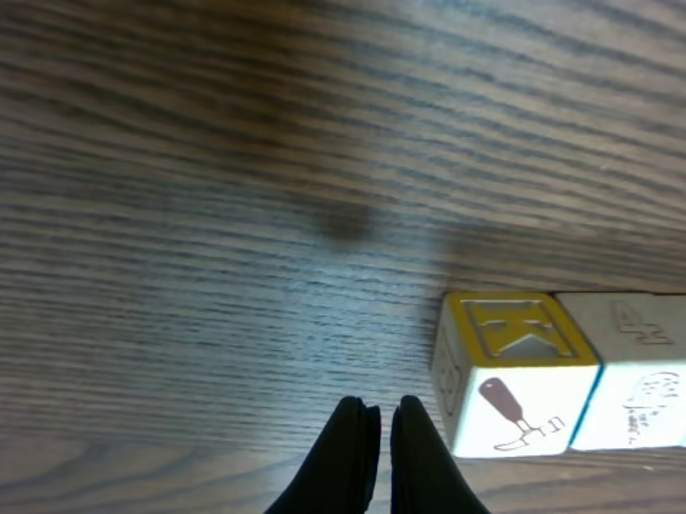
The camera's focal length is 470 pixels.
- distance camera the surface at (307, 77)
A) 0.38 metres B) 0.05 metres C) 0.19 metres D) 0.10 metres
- D
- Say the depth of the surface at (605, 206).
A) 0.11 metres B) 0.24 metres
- A
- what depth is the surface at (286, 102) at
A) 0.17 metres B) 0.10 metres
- B
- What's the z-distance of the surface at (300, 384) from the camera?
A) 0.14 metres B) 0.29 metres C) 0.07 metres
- A
